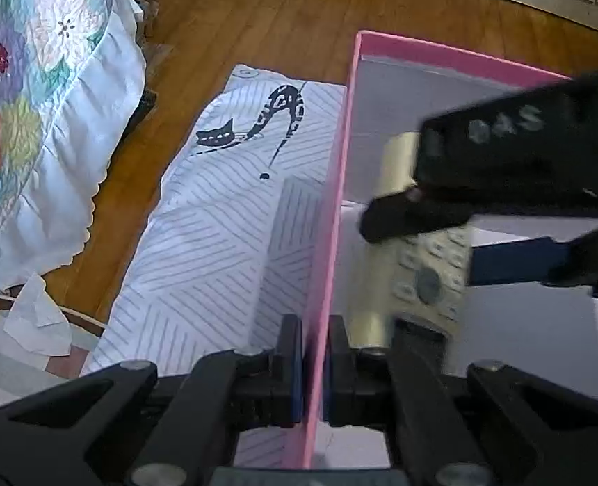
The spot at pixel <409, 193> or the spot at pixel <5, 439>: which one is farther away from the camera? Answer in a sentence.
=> Of the two, the spot at pixel <409, 193> and the spot at pixel <5, 439>, the farther is the spot at pixel <409, 193>.
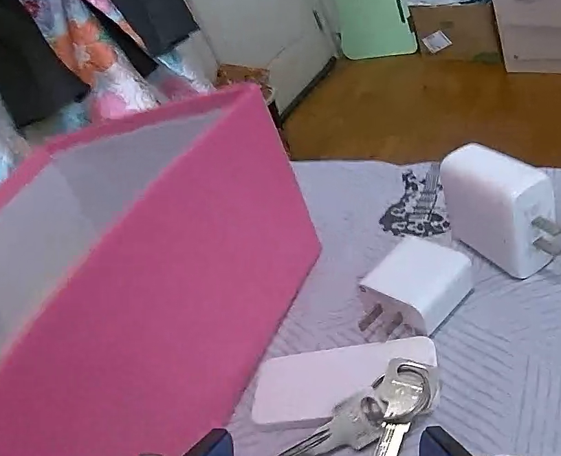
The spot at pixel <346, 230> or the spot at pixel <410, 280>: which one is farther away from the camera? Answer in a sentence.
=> Of the two, the spot at pixel <346, 230> and the spot at pixel <410, 280>, the farther is the spot at pixel <346, 230>.
